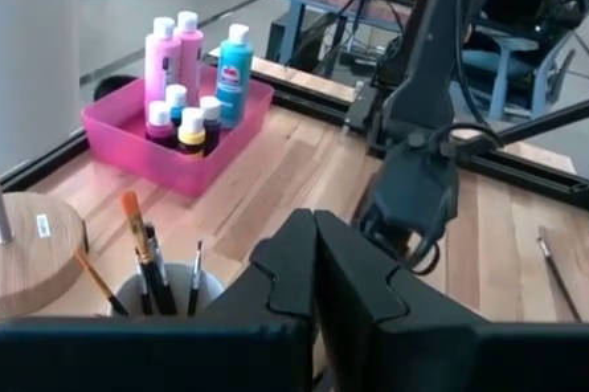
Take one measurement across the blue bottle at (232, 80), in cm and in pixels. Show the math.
Real size ≈ 15.8 cm
Edges: (227, 128), (239, 24)
Apparent size = √((239 - 227)² + (128 - 24)²) = 105 px
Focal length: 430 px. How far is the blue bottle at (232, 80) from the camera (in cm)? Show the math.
Distance from the camera = focal length · real size / apparent size = 430 · 15.8 / 105 = 64.7 cm
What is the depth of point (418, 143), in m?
0.32
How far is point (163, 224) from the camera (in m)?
0.51
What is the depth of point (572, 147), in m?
2.76
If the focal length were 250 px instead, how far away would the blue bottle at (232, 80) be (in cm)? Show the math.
Distance from the camera = focal length · real size / apparent size = 250 · 15.8 / 105 = 37.6 cm
